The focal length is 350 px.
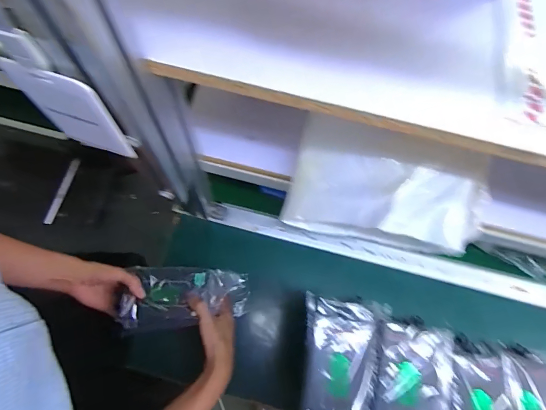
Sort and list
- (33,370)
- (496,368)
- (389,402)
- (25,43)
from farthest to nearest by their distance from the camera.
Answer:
(496,368) > (389,402) > (33,370) > (25,43)

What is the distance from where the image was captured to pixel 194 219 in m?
0.794

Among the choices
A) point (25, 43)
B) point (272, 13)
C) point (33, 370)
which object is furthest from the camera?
point (33, 370)

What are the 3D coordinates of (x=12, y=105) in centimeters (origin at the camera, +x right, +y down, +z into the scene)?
(-51.9, -19.7, 67.3)

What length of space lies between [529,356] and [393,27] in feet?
1.705

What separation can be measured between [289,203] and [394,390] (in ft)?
0.847

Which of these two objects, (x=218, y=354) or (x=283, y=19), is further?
(x=218, y=354)

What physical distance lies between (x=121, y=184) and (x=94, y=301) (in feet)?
3.069

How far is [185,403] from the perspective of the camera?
0.481 m

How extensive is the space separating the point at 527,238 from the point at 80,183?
44.82 inches

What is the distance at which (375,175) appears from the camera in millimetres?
410

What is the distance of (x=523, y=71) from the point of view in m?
0.274

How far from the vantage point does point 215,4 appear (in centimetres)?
27.4

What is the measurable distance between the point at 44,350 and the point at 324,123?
1.348 ft

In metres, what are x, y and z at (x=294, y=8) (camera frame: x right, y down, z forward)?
(0.017, -0.162, 0.282)

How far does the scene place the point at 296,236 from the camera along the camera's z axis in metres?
0.722

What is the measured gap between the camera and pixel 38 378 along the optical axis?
345 millimetres

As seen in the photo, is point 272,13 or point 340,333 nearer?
point 272,13

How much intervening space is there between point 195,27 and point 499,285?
2.447 ft

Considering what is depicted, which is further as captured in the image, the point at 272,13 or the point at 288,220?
the point at 288,220

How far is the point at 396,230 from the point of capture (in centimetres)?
39.0

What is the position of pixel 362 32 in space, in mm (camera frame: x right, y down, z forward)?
(72, -141, 280)

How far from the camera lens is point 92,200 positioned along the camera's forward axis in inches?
44.40
